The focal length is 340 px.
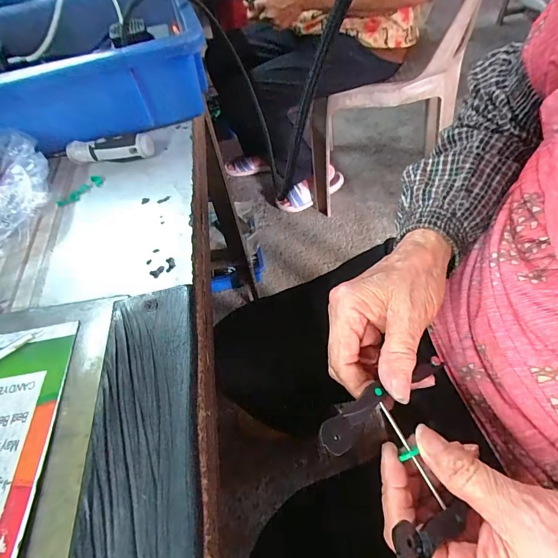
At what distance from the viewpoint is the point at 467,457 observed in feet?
0.591

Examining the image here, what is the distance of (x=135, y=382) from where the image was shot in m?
0.175

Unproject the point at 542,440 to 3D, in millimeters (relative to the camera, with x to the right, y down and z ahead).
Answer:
(168, 103, 220)

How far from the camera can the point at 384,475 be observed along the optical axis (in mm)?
191

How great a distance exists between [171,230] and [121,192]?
0.276 ft

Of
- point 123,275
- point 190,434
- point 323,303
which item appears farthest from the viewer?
point 323,303

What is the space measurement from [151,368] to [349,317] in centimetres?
12.2

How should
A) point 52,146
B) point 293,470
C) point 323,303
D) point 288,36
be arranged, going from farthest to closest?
point 288,36, point 293,470, point 323,303, point 52,146

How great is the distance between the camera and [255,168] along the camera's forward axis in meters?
1.468

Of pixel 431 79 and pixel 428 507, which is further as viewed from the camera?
pixel 431 79

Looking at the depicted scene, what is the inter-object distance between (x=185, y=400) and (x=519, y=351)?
0.681ft

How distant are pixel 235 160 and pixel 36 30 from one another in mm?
958

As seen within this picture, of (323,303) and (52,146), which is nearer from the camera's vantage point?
(52,146)

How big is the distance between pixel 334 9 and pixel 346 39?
7.0 centimetres

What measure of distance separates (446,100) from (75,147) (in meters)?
0.998

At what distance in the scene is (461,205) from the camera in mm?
262

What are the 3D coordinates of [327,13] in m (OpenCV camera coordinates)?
(0.115, -0.634, 0.821)

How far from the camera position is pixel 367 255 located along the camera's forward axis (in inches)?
16.67

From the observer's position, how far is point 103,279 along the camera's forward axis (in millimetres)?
239

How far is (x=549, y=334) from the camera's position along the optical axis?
19.9cm

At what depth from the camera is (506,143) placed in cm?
29.2

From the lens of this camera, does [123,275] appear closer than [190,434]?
No

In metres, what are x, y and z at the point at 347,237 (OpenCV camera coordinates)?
(0.227, -0.138, 1.141)
